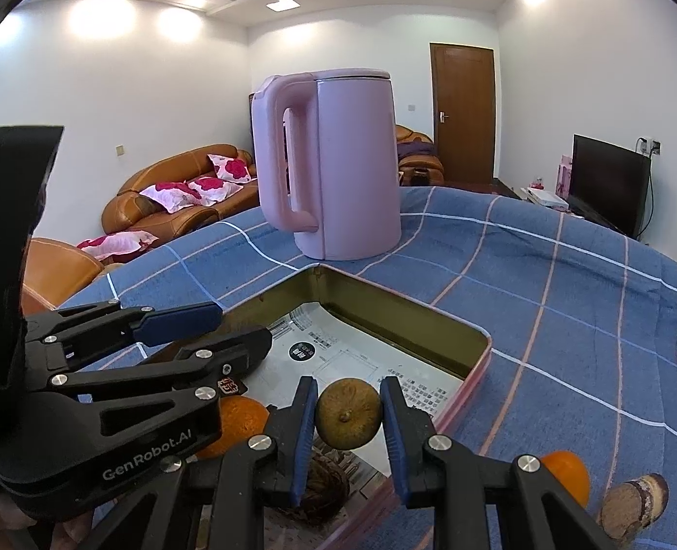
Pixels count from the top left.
Is point (164, 135) or is point (360, 460) the farther one from the camera?
point (164, 135)
Depth estimate for point (410, 56), please. (Unit: metres) Digits only.
3.19
depth of point (144, 198)
(Unit: metres) Digits only.
1.94
I want to know how far point (144, 198) is from point (289, 443). (Unit: metres) Digits only.
2.49
Say how far point (346, 49) is from point (410, 56). (Unit: metres) Digits only.
0.87
How far into the scene is point (346, 49), counting from the camera in metres? Digits only.
3.29
does the camera sit more than 0.04 m from point (289, 443)
Yep
